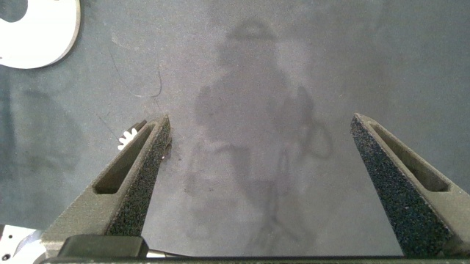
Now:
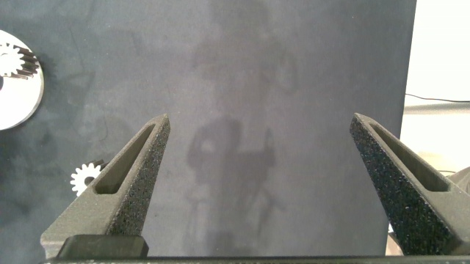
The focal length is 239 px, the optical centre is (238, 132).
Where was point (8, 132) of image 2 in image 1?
[43, 71]
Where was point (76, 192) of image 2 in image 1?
hidden
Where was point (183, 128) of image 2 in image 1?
[259, 95]
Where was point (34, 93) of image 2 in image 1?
[70, 23]
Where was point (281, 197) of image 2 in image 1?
[360, 193]
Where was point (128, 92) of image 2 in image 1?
[191, 35]
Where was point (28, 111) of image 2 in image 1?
[64, 48]
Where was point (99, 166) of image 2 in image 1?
hidden
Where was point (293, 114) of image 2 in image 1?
[411, 97]
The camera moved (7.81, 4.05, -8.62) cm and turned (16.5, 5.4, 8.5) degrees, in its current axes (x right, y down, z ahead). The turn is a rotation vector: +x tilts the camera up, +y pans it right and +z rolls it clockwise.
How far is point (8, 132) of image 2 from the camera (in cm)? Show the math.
Same point in image 1: (43, 71)
Lens distortion: small
With the camera's turn undone = (43, 71) rotated by (-16.5, -5.4, -8.5) degrees = (3, 172)
Shift in y = 172 − 132 = 40 px
Pixels from centre = 172 − 132 = 40 px
Depth = (focal length × move down − pixels from centre × move ahead) ÷ shift = (239 × 4.05 − 40 × (-8.62)) ÷ 40 = (967.95 − (-344.8)) ÷ 40 = 1312.75 ÷ 40 = 32.8 cm
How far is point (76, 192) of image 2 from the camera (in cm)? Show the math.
Same point in image 1: hidden, so can't triangulate
Depth ≈ 34.4 cm
